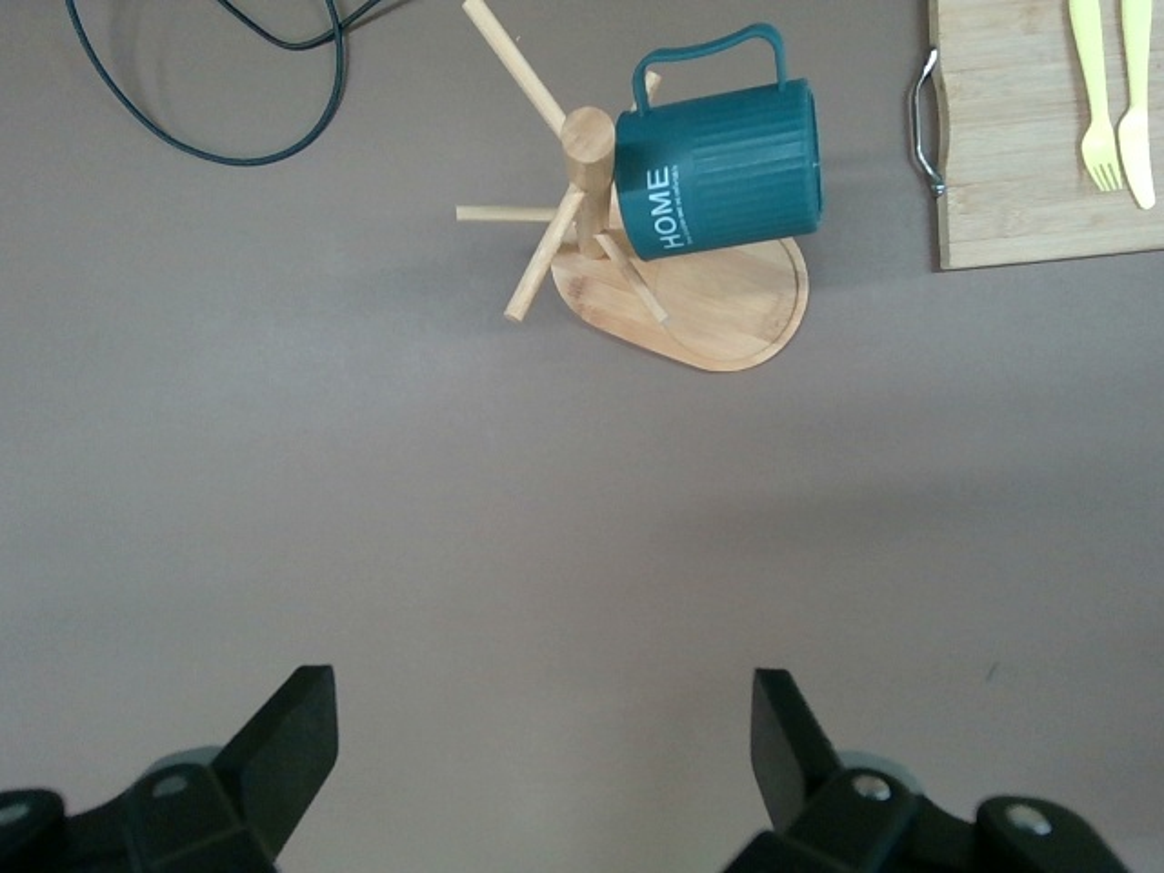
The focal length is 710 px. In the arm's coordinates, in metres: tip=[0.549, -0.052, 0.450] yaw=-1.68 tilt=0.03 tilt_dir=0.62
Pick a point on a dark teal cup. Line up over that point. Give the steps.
Dark teal cup: pixel (717, 171)
Where the gripper would land: (588, 481)
Offset right in the image ≈ 0.073 m
Offset up in the image ≈ 0.183 m
Image right, in the arm's axes = (cos(yaw), sin(yaw)) = (cos(-1.68), sin(-1.68)) = (-0.109, -0.994)
Image up, in the arm's axes = (-sin(yaw), cos(yaw)) = (0.994, -0.109)
Move = offset right × image right + offset up × image up = 0.073 × (-0.109, -0.994) + 0.183 × (0.994, -0.109) = (0.174, -0.093) m
New position = tip + move = (0.549, -0.052) + (0.174, -0.093) = (0.723, -0.145) m
Length of the move = √(0.174² + (-0.093)²) = 0.197 m
Lined up before moving (within 0.02 m)? 0.197 ≥ 0.02, so no
